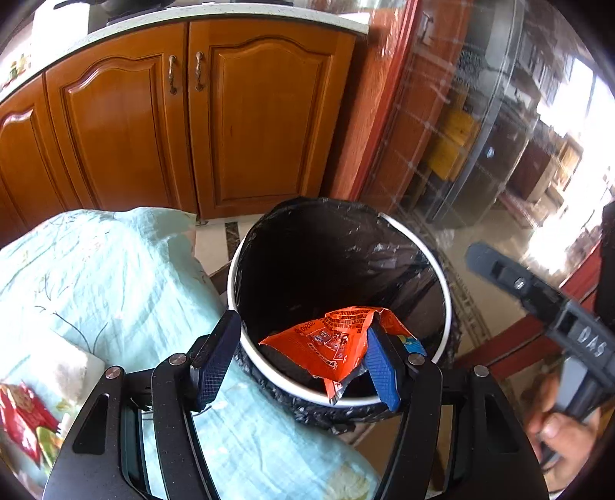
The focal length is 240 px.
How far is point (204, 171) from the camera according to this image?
679 millimetres

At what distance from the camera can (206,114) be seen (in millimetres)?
537

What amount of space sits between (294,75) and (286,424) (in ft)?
2.346

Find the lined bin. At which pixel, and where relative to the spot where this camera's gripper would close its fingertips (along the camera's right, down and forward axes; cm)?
[415,246], offset (12.9, -4.2, 10.2)

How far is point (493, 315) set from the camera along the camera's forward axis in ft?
2.415

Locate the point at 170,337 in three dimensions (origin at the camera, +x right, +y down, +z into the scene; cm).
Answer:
(-10.2, 6.9, 16.4)

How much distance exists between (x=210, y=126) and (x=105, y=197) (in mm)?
440

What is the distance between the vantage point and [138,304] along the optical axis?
177 mm

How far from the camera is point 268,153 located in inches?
27.62

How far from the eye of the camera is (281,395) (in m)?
0.146

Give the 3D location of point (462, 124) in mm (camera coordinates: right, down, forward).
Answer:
(674, -519, 678)

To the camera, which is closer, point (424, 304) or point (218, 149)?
point (424, 304)

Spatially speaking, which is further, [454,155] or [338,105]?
[454,155]

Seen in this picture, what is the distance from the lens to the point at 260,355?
0.145 meters

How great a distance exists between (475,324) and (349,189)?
2.483ft

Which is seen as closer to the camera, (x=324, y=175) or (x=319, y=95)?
(x=319, y=95)

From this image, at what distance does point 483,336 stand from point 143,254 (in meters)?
1.111

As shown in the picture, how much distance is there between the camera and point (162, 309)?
178mm
